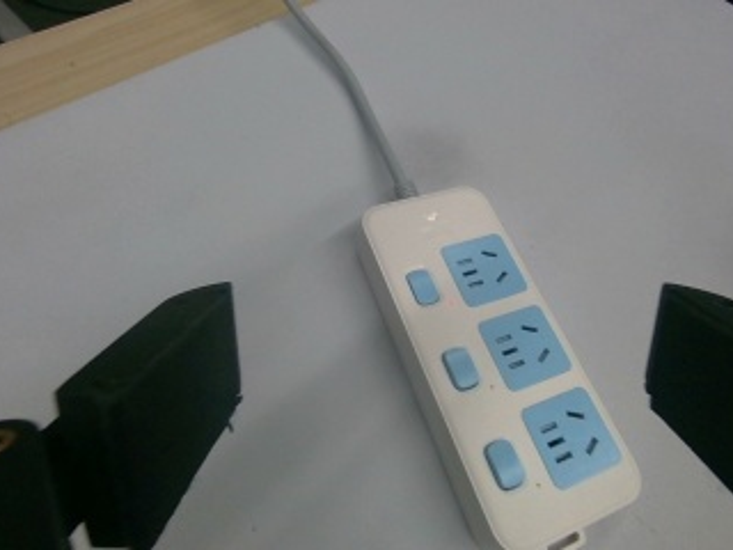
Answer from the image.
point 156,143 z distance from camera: 29.2 centimeters.
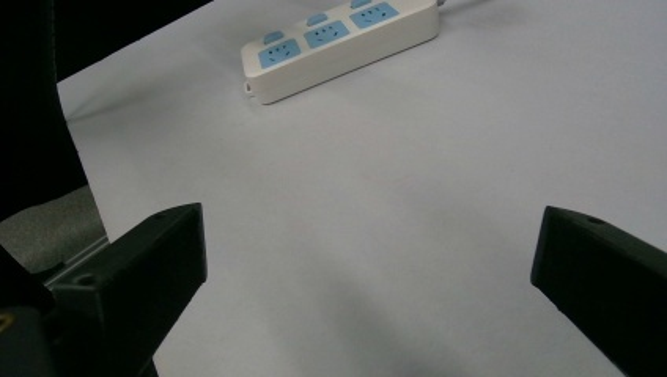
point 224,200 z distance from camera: 23.0 centimeters.
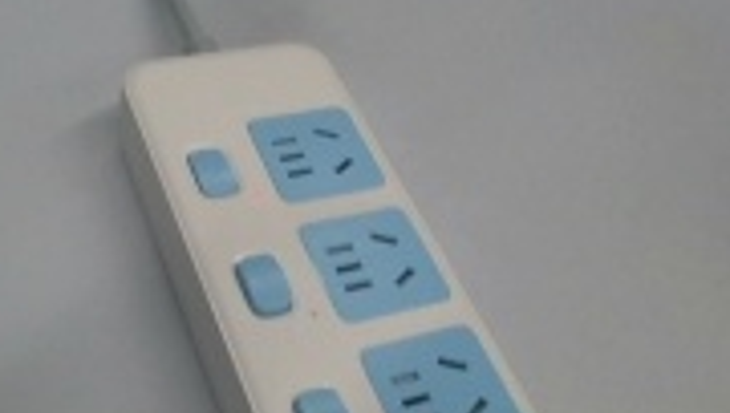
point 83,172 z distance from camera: 27.8 centimeters.
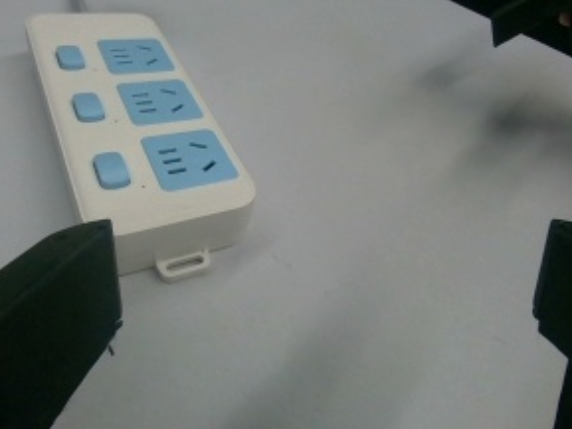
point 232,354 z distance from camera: 16.6 centimeters.
